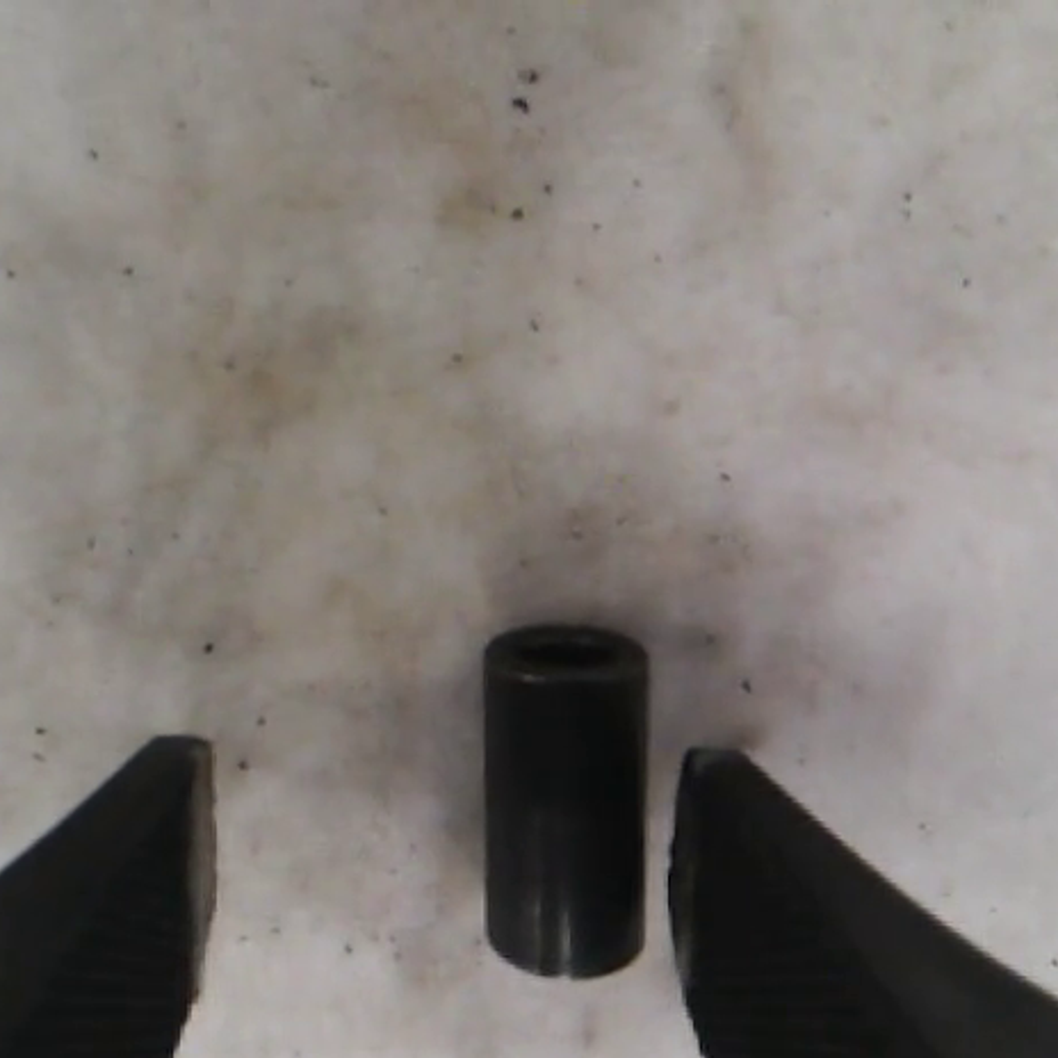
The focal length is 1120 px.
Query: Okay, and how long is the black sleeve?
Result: roughly 1.5 inches
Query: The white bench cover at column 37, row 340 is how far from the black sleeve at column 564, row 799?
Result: roughly 3.0 inches
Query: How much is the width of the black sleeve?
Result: roughly 0.7 inches
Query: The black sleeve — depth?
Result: roughly 4.7 inches
